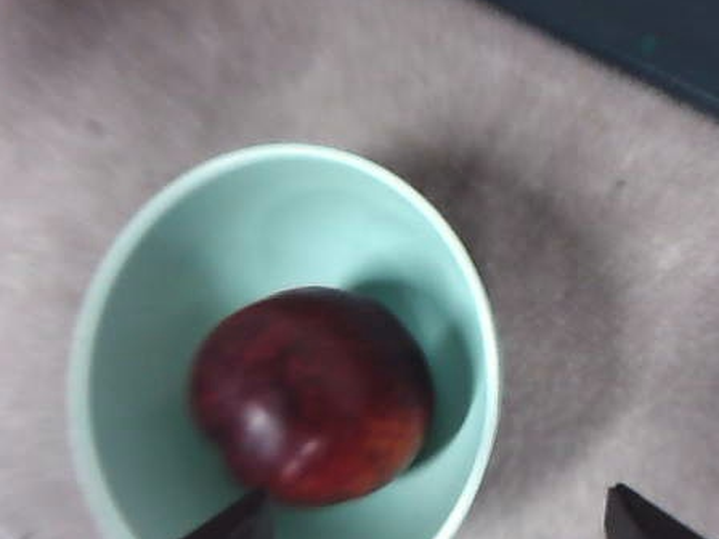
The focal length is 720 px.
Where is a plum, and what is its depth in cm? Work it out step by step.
Pixel: (313, 393)
Edges: (249, 305), (380, 485)
Size in pixels = sqrt((380 - 249)^2 + (485 - 305)^2) = 223 px
Actual size ≈ 5.9 cm
Depth = focal length * actual size / size in pixels = 720 * 5.9 / 223 = 19.0 cm
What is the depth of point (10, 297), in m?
0.28
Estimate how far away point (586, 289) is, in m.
0.21
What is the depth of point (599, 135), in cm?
21.5
